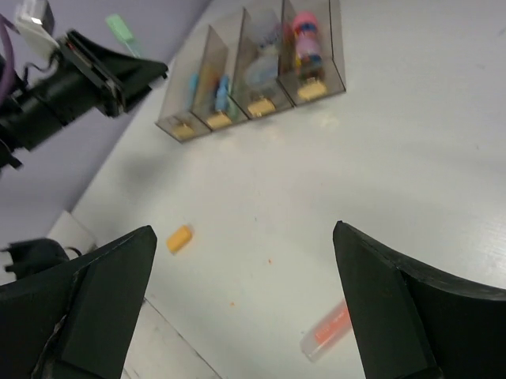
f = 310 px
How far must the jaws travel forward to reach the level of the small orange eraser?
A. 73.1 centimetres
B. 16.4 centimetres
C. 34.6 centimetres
B
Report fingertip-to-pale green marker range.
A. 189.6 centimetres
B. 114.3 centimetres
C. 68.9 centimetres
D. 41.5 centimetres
D
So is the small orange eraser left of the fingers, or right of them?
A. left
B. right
A
